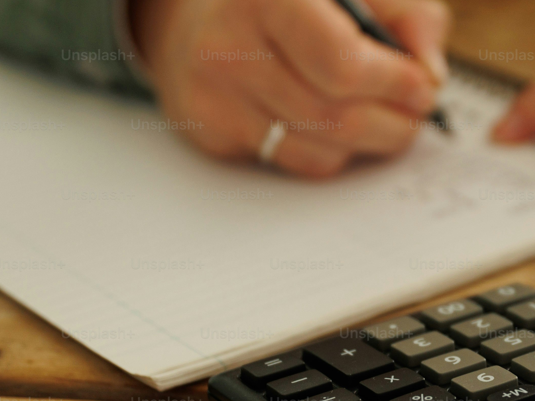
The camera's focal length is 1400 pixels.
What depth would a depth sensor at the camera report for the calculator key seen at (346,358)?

386 mm

